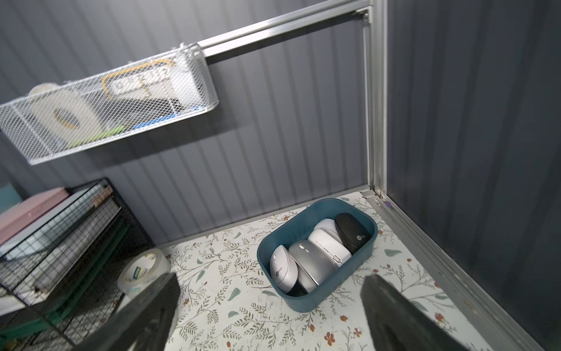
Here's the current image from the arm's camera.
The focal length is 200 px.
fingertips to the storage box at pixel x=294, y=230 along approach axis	0.315 m
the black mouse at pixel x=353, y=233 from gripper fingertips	0.382 m
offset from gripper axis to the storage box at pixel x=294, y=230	0.052 m to the right / 0.252 m down
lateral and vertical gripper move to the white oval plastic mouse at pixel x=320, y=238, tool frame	0.105 m to the right / 0.235 m down
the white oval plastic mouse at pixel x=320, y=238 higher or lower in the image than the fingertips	higher
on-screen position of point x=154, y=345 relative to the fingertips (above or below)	below
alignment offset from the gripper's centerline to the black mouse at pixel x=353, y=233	0.173 m to the right / 0.213 m down
